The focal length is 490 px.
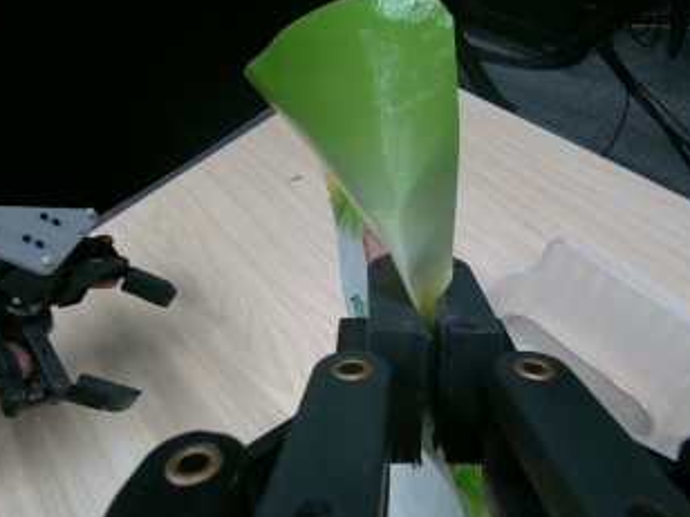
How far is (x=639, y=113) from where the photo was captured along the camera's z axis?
133.3 centimetres

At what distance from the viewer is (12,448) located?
39.0 centimetres

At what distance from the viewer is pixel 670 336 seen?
0.885ft

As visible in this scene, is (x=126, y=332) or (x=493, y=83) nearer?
(x=126, y=332)

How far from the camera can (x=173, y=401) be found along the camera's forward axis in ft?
1.273

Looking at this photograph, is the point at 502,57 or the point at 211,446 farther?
the point at 502,57

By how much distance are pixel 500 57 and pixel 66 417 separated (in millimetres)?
1621

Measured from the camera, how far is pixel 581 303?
32.1 centimetres

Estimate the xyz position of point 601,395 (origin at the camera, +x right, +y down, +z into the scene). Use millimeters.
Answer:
(175, 93, 321)

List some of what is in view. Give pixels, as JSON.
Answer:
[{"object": "clear container", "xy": [614, 339]}, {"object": "green bag", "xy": [390, 162]}]

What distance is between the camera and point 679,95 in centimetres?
133.2

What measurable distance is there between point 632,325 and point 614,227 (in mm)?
142

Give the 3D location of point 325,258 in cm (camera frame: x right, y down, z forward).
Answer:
(-1.7, 0.0, 44.2)

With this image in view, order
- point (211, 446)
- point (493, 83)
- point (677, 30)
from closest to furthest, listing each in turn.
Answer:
point (211, 446)
point (677, 30)
point (493, 83)

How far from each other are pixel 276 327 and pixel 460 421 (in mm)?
339

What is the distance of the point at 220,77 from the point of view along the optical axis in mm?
685

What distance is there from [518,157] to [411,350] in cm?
43.8

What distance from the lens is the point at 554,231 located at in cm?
41.3
